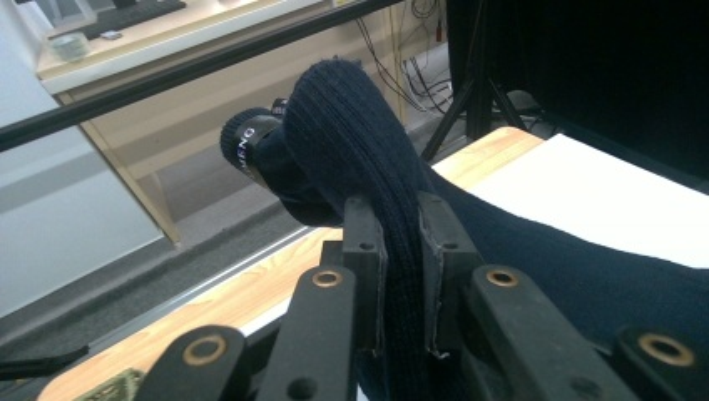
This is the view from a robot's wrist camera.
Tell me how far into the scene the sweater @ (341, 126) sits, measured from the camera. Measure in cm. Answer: roughly 11.2cm
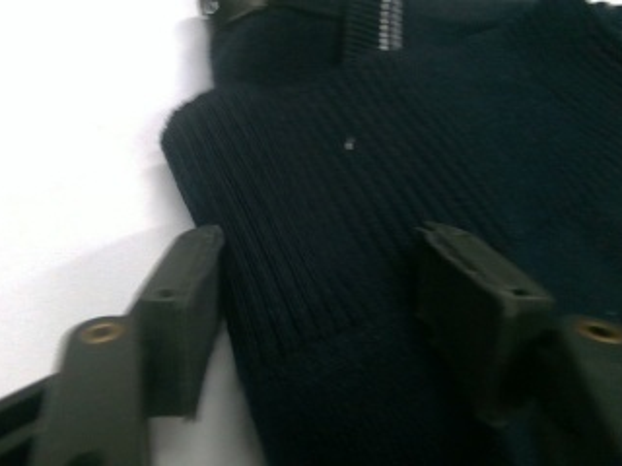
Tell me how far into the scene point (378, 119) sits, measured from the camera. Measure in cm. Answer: roughly 12.6cm
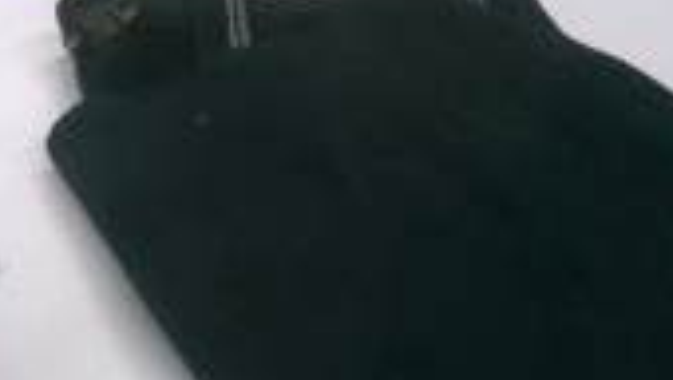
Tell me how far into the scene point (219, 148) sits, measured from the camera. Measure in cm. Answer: roughly 27.9cm
